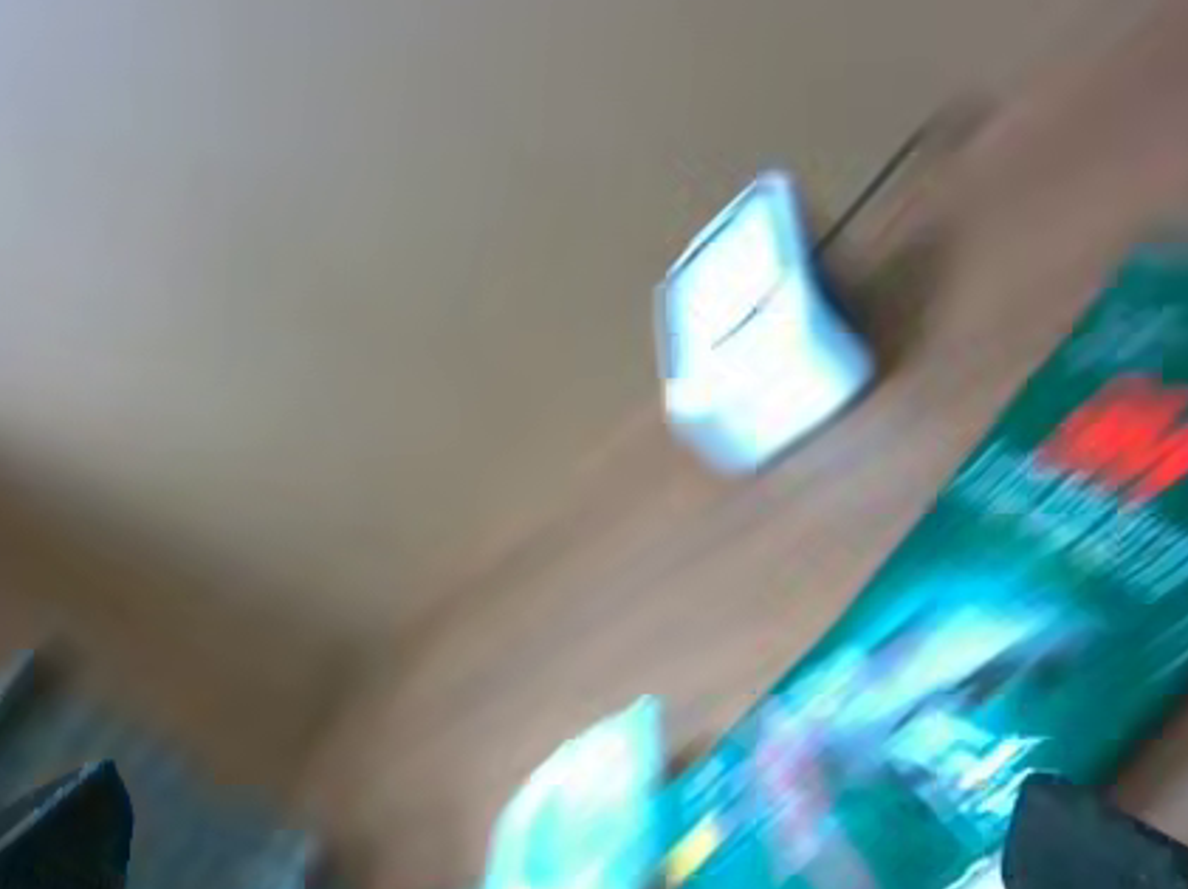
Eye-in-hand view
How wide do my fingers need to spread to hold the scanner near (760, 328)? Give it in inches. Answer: 4.1 inches
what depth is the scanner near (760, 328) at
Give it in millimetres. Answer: 465 millimetres
